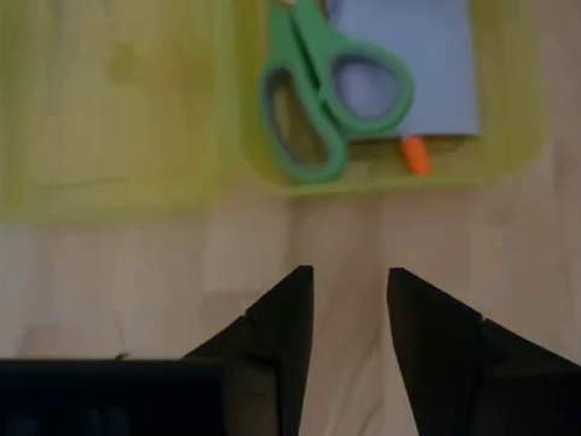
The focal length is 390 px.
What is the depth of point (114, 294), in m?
0.199
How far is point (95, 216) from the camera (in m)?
0.204
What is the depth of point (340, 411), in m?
0.194
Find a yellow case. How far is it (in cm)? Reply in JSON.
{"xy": [109, 126], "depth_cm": 20.8}
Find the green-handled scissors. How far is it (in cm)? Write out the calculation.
Pixel: (311, 52)
Edge pixels: (260, 91), (413, 91)
Apparent size = 413 − 260 = 153 px
Real size ≈ 7.4 cm
Distance from the camera = focal length × real size ÷ apparent size = 390 × 7.4 ÷ 153 = 18.9 cm
